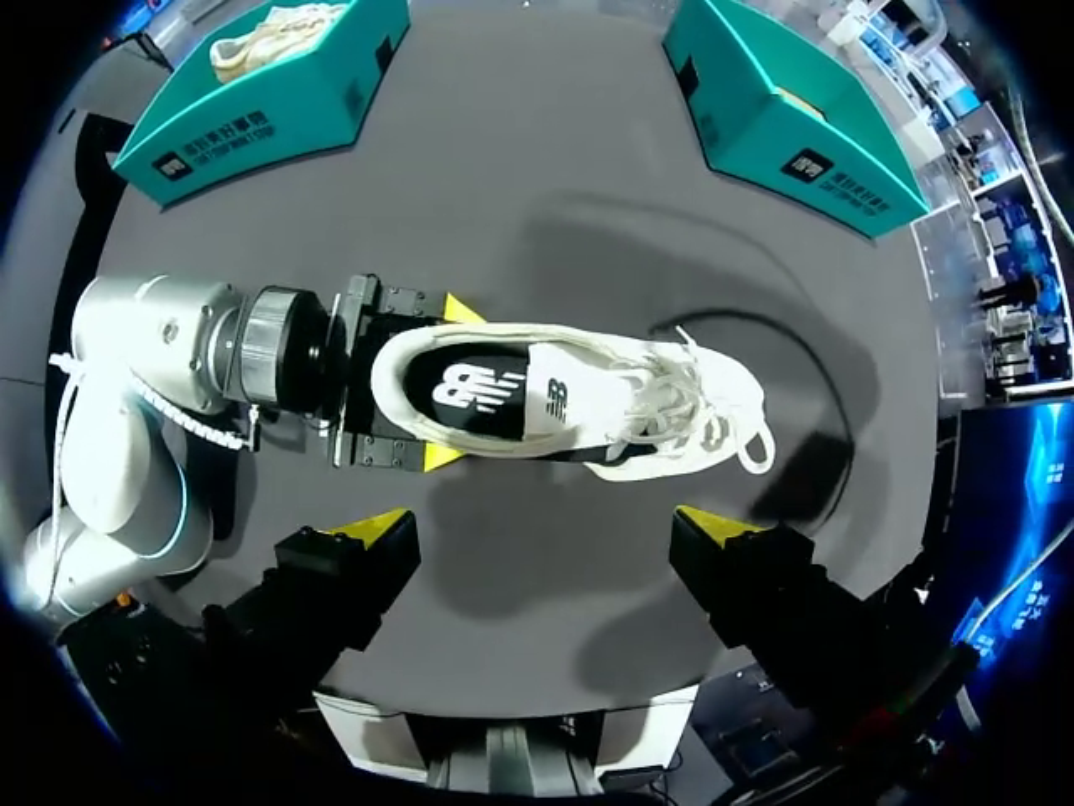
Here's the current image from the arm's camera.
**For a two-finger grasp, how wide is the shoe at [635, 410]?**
About 7.7 cm

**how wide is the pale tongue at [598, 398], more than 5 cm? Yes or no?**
Yes

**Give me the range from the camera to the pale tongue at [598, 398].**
About 21.3 cm

